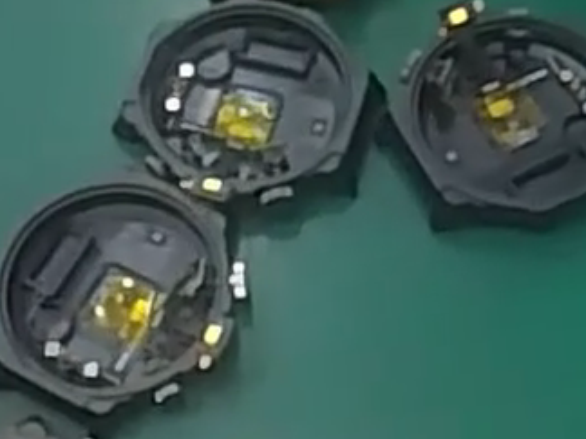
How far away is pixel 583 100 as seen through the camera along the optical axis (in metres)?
0.279

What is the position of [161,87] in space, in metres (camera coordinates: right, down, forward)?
(-0.029, -0.029, 0.282)

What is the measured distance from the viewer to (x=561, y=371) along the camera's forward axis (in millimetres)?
273

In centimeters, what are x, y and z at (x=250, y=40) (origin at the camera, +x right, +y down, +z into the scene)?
(-1.0, -4.1, 28.8)

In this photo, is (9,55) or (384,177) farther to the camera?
(9,55)

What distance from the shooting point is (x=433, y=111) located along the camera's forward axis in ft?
0.916

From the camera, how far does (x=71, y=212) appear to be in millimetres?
269

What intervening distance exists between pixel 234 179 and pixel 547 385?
0.263ft

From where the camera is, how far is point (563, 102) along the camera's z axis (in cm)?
28.0

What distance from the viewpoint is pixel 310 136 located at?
279 mm

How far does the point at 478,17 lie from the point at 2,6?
1.459 feet

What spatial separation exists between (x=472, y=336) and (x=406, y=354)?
15mm

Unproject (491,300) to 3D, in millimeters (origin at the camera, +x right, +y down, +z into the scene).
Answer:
(42, 17, 273)

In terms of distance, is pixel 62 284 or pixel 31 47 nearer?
pixel 62 284

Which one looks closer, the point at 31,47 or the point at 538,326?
the point at 538,326

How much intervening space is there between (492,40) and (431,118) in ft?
0.075

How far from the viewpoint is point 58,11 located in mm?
670

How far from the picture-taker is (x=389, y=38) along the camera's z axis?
0.994 ft

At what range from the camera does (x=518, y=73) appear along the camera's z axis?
0.284m

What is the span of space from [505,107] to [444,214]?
31 millimetres

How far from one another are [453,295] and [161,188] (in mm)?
66
